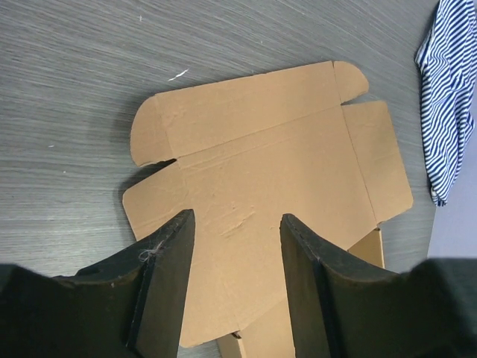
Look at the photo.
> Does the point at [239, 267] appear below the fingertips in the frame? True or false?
True.
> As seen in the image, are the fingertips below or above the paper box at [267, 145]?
The fingertips appear below the paper box at [267, 145] in the image.
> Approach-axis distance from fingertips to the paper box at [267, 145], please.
15.6 cm more.
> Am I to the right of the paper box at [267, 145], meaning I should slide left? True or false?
False
